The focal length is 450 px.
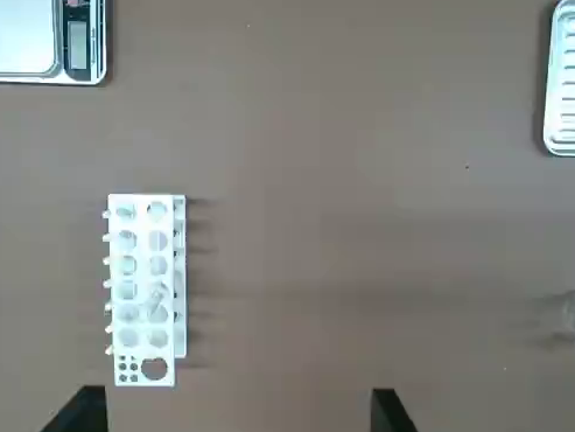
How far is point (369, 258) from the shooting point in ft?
2.01

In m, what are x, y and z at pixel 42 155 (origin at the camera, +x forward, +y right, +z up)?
(0.574, -0.317, 0.078)

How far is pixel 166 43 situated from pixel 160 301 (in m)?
0.32

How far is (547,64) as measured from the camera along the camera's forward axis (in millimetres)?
613

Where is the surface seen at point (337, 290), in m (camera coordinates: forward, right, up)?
(0.613, 0.067, -0.101)

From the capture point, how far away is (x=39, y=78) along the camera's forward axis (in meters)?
0.55

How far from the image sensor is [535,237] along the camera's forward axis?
62.7 centimetres

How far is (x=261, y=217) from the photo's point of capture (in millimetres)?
599

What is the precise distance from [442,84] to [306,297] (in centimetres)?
32.9

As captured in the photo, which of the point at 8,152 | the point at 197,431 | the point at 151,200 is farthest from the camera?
the point at 197,431

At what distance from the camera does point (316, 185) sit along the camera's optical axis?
602 millimetres

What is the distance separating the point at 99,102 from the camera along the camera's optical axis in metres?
0.58

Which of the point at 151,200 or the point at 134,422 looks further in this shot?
the point at 134,422

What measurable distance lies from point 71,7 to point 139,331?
15.58 inches

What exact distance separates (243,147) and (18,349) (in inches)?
16.16

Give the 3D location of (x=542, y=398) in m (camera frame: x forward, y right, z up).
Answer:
(0.643, 0.365, -0.261)

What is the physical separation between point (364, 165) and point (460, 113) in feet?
0.46

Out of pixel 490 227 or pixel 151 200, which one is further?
pixel 490 227

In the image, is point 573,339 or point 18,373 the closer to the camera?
point 18,373

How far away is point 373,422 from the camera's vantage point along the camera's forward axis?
131 mm

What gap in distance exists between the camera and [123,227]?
498 mm

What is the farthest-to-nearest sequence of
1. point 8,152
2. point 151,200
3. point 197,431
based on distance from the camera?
point 197,431, point 8,152, point 151,200

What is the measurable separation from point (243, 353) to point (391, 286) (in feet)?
0.73
